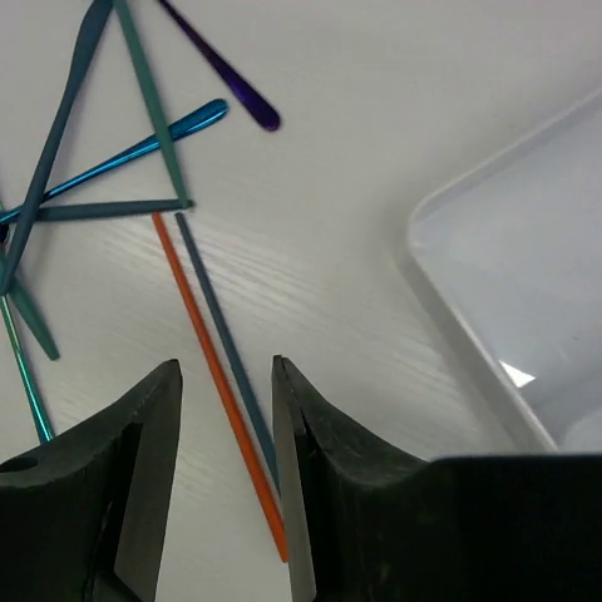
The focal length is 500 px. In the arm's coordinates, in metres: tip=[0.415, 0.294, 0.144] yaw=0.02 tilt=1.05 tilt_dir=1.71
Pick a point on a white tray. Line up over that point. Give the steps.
White tray: at (526, 250)
Going straight down, the gripper lands at: (275, 376)
Gap right in the image: about 0.121 m
Gap up in the image: about 0.058 m
Image right, in the arm's axes = (cos(yaw), sin(yaw)) = (cos(0.02), sin(0.02)) = (1.000, 0.020)
Image up, in the arm's axes = (-sin(yaw), cos(yaw)) = (-0.020, 1.000)
Move = gap right * image right + gap up * image up = 0.121 * (1.000, 0.020) + 0.058 * (-0.020, 1.000) = (0.120, 0.060) m
Goal = tip + move = (0.415, 0.294) + (0.120, 0.060) = (0.535, 0.354) m
Length of the move = sqrt(0.120^2 + 0.060^2) = 0.134 m
Already lined up (within 0.02 m)? 0.134 >= 0.02, so no
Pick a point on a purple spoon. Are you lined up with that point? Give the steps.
Purple spoon: at (264, 113)
Going straight down, the gripper lands at: (275, 376)
Gap right in the image: about -0.002 m
Gap up in the image: about 0.139 m
Image right, in the arm's axes = (cos(yaw), sin(yaw)) = (cos(0.02), sin(0.02)) = (1.000, 0.020)
Image up, in the arm's axes = (-sin(yaw), cos(yaw)) = (-0.020, 1.000)
Move = gap right * image right + gap up * image up = -0.002 * (1.000, 0.020) + 0.139 * (-0.020, 1.000) = (-0.005, 0.139) m
Goal = tip + move = (0.415, 0.294) + (-0.005, 0.139) = (0.410, 0.433) m
Length of the move = sqrt((-0.005)^2 + 0.139^2) = 0.139 m
Lined up (within 0.02 m)? 0.139 >= 0.02, so no
